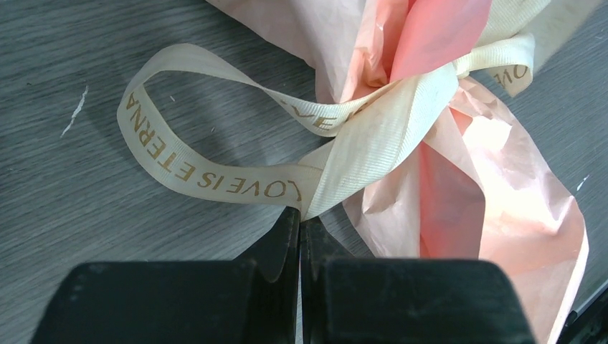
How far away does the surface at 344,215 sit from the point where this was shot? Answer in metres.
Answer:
0.210 m
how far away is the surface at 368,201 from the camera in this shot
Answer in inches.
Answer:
6.4 in
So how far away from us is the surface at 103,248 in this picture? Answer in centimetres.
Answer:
15.3 cm
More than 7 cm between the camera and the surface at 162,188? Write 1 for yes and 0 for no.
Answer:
1
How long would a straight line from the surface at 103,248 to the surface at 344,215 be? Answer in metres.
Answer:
0.140 m
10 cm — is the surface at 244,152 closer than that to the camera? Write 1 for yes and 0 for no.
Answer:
0
